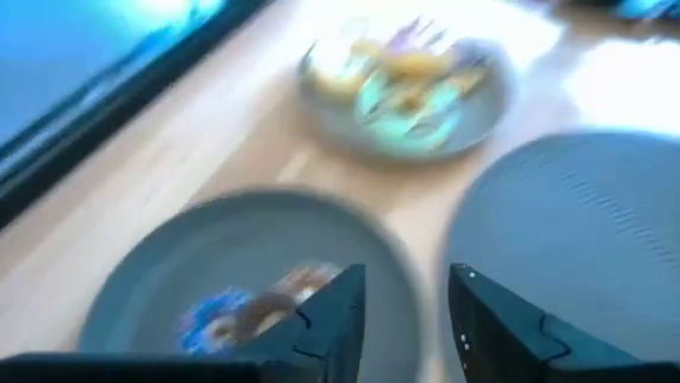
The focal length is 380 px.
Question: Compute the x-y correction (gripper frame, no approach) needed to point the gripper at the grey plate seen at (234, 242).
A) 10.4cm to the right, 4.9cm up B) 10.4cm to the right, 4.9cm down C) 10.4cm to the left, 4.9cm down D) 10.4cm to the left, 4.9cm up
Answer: C) 10.4cm to the left, 4.9cm down

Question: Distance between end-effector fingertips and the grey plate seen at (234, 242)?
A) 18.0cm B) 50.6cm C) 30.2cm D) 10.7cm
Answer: A) 18.0cm

